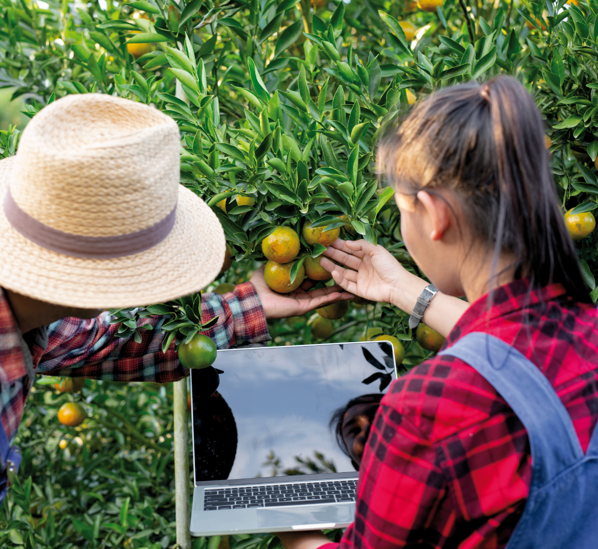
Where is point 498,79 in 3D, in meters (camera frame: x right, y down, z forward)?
(0.27, -0.26, 0.72)

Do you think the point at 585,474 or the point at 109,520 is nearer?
the point at 585,474

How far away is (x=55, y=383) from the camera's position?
184 cm

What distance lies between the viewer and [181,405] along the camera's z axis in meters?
1.41

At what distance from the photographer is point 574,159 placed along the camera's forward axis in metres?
1.26

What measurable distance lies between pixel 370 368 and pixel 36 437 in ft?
5.00

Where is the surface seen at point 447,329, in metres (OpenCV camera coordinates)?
(0.33, 0.12, 1.21)

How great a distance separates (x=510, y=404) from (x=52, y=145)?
2.36ft

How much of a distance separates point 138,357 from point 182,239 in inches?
19.0

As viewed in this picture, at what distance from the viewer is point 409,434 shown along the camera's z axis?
0.69 m

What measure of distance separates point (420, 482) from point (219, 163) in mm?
788

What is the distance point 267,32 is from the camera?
156 cm

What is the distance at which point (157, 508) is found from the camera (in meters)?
1.96

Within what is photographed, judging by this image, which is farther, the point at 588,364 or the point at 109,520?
the point at 109,520

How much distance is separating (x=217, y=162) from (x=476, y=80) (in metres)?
0.66

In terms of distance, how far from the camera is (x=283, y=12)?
1.50 metres

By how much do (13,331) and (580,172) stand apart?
1.25m

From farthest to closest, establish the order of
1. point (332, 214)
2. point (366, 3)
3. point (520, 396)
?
point (366, 3) > point (332, 214) > point (520, 396)

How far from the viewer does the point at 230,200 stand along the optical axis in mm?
1226

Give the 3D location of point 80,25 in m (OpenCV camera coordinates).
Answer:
(-0.74, -0.85, 1.84)

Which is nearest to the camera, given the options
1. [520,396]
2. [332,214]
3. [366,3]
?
[520,396]

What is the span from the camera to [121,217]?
2.69ft

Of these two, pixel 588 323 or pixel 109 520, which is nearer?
pixel 588 323
